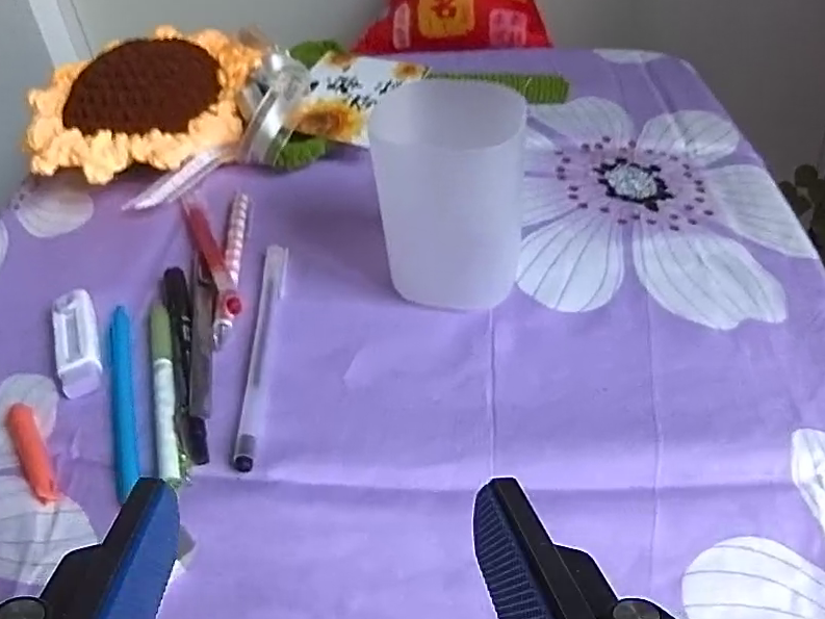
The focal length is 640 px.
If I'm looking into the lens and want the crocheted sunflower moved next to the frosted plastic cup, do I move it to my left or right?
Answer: Left.
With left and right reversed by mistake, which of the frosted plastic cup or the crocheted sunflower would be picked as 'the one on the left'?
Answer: The frosted plastic cup.
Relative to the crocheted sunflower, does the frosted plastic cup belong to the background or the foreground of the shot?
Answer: The foreground.
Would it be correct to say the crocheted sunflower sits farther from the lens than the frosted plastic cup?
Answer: Yes.
